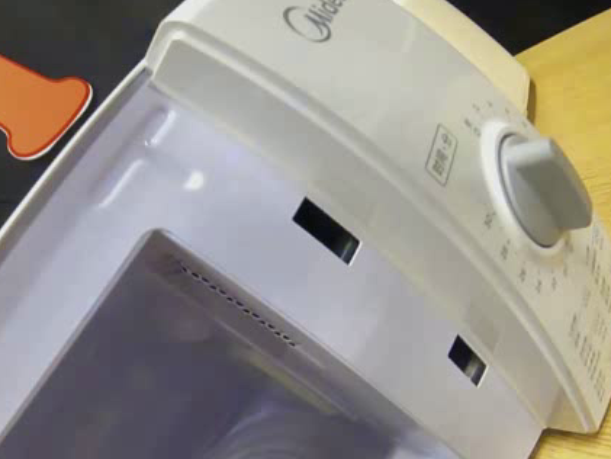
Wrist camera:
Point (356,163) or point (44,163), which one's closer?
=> point (356,163)
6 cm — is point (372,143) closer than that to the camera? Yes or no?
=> no
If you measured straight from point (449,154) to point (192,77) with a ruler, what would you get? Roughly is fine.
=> approx. 6 cm
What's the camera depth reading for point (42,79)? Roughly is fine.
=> approx. 50 cm
